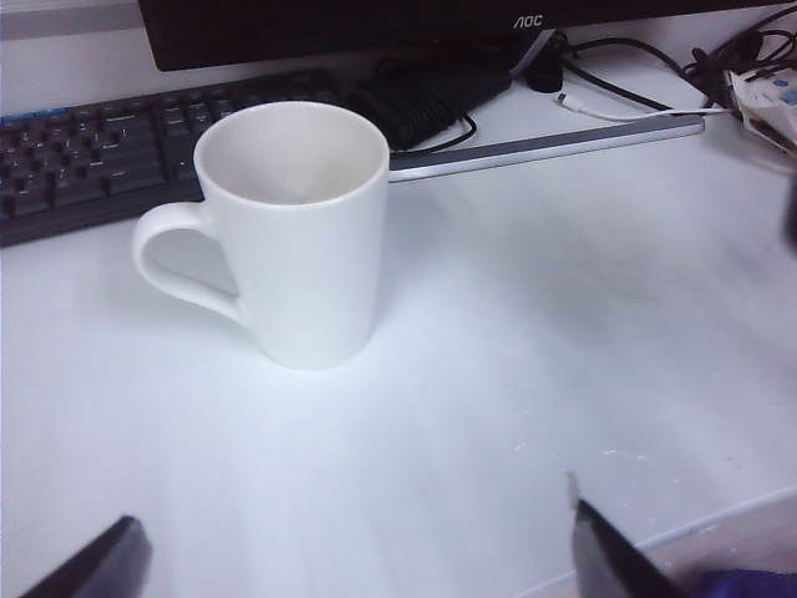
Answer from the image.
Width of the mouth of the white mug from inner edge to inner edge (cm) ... 7.8
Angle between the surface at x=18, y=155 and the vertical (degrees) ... 88
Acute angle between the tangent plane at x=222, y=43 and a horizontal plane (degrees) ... 87
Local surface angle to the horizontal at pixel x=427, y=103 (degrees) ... 22
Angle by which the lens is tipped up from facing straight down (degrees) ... 42
